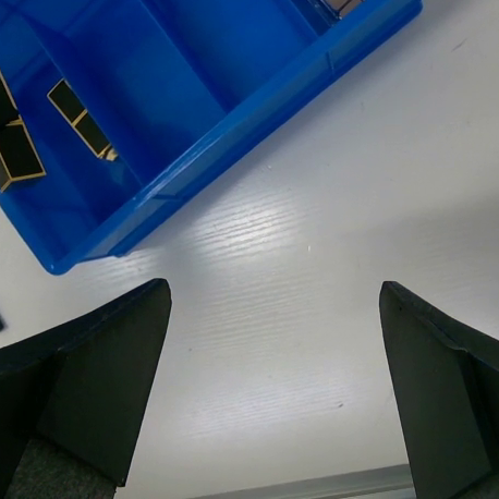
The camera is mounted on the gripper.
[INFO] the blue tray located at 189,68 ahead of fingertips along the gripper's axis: 26.2 cm
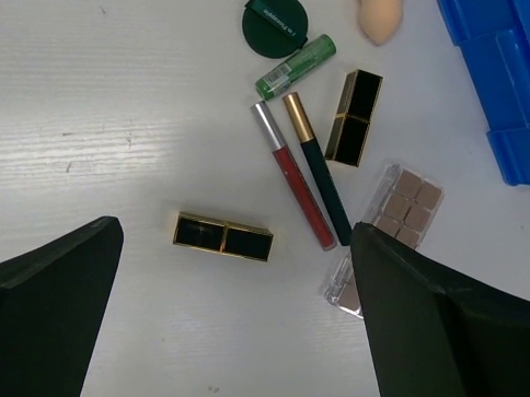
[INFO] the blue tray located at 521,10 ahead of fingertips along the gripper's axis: 18.4 cm
